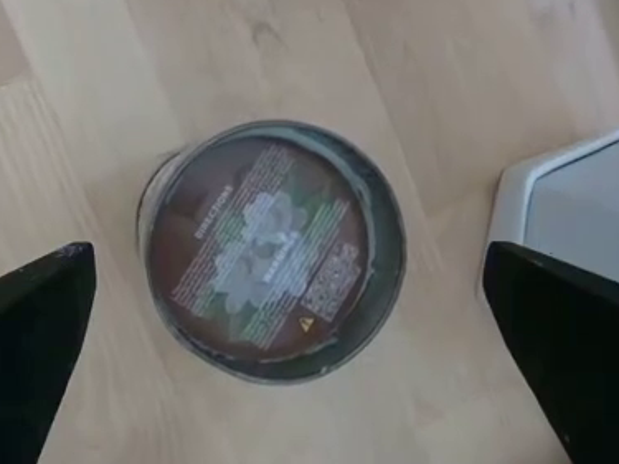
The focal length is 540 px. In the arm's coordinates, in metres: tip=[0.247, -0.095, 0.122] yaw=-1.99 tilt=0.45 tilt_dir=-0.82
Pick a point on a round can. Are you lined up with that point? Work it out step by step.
Round can: pixel (271, 235)
Spot straight below the gripper: (240, 244)
Gap right in the picture ≈ 0.010 m
Gap up in the picture ≈ 0.002 m
Picture right, in the arm's axes = (cos(yaw), sin(yaw)) = (cos(-1.99), sin(-1.99)) = (-0.407, -0.913)
Picture up, in the arm's axes = (-sin(yaw), cos(yaw)) = (0.913, -0.407)
Move = gap right × picture right + gap up × picture up = 0.010 × (-0.407, -0.913) + 0.002 × (0.913, -0.407) = (-0.002, -0.010) m
New position = tip + move = (0.247, -0.095) + (-0.002, -0.010) = (0.245, -0.105) m
Length of the move = √((-0.002)² + (-0.010)²) = 0.010 m
Lined up (within 0.02 m)? 0.010 < 0.02, so yes
